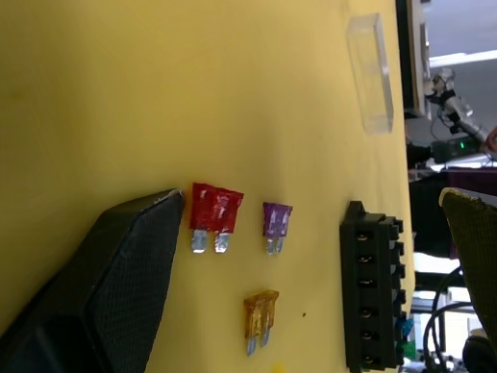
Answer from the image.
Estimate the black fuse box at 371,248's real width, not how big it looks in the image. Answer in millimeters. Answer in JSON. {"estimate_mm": 35}
